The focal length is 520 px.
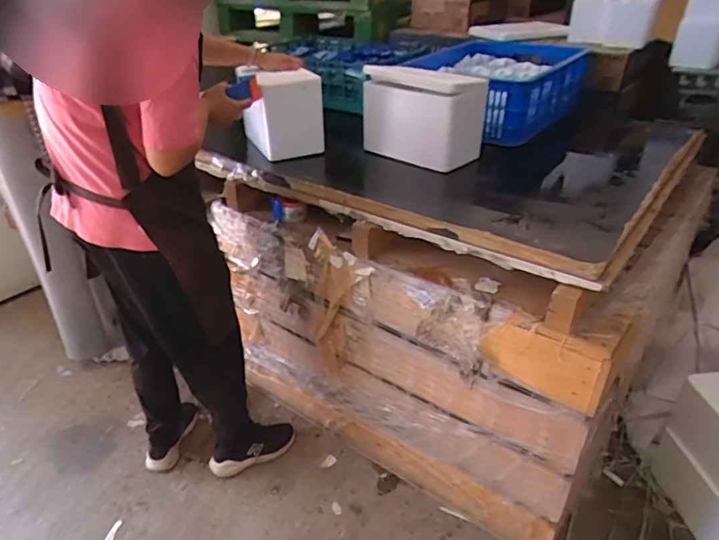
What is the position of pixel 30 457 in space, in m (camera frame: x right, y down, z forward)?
(-0.956, 0.546, 1.449)

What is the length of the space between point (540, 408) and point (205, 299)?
0.760 meters

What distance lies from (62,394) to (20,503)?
407mm

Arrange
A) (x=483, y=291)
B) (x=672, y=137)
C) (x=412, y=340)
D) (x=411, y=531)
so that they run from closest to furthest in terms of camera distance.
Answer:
1. (x=483, y=291)
2. (x=412, y=340)
3. (x=411, y=531)
4. (x=672, y=137)

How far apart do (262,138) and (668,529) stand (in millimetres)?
1451

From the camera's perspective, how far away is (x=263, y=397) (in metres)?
1.731

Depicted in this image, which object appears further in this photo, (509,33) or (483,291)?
(509,33)

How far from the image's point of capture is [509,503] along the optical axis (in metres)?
1.231

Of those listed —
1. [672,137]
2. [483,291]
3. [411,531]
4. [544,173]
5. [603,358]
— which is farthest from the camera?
[544,173]

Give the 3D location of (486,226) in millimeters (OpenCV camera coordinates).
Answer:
(275, -93, 1149)

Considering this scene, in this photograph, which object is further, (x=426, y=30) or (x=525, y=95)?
(x=426, y=30)

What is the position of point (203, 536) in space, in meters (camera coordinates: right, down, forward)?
(-0.402, 0.685, 1.302)

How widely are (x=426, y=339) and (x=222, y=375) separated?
0.526m

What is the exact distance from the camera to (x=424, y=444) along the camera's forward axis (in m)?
1.335

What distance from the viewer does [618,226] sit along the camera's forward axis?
106.1 centimetres

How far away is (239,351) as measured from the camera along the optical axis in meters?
1.336

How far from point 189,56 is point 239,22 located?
169.1 centimetres

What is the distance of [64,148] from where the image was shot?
96.1 cm

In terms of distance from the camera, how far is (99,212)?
100.6 cm

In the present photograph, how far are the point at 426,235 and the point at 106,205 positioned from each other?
645 mm

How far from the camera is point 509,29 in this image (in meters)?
1.967

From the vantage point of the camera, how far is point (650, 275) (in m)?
1.118
